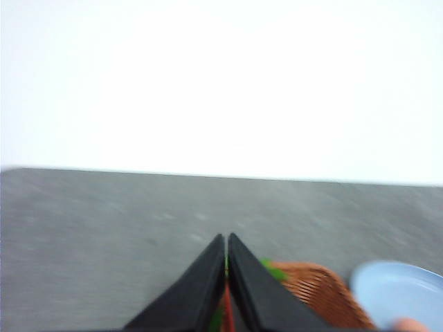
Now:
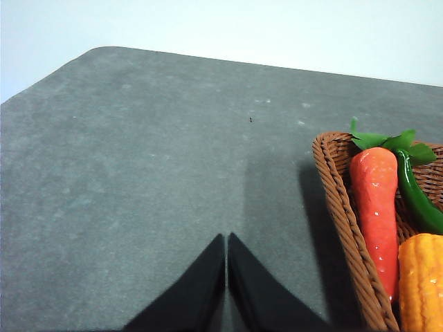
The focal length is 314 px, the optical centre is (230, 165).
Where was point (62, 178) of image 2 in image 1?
out of view
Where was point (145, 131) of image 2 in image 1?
[49, 272]
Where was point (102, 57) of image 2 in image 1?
[4, 184]
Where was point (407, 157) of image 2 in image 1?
hidden
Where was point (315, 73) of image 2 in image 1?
[211, 178]
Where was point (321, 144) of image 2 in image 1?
hidden
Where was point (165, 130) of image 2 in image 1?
[69, 268]
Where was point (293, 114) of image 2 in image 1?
[189, 229]
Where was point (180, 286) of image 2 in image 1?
on the gripper
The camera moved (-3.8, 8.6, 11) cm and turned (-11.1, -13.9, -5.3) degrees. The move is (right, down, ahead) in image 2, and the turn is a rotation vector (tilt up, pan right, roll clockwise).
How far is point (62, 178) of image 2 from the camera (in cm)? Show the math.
Match in image 1: out of view, so can't triangulate
Estimated depth ≈ 32.3 cm
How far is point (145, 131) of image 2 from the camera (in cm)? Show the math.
Match in image 1: (49, 272)
Lens distortion: small
With the camera's turn undone = (49, 272) rotated by (11.1, 13.9, 5.3) degrees = (139, 189)
Disparity in y = 189 - 131 = 58 px
Pixels from centre = 189 - 165 = 24 px
Depth = (focal length * move down - pixels from centre * move ahead) / disparity = (314 * 8.6 - 24 * 11) / 58 = (2700.4 - 264) / 58 = 2436.4 / 58 = 42.0 cm
